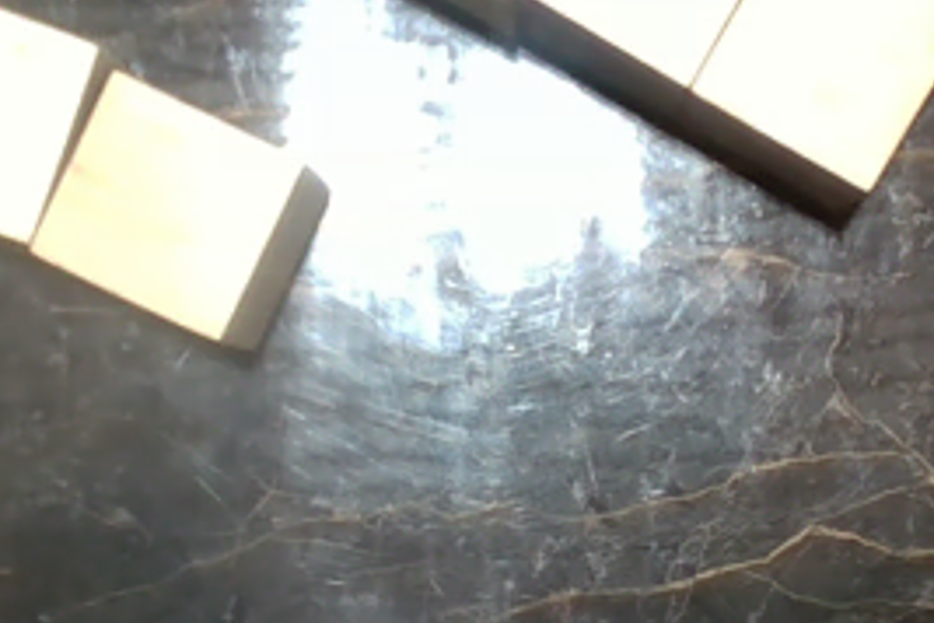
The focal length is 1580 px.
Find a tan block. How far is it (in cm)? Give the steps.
Pixel: (187, 211)
Endpoints: (70, 161), (297, 270)
Size in the image = √((297 - 70)² + (270 - 161)²) = 252 px
Real size ≈ 6.3 cm
Depth = focal length × real size / size in the image = 1580 × 6.3 / 252 = 39.5 cm
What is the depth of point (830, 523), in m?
0.426
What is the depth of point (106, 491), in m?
0.427
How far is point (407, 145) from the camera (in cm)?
42.4
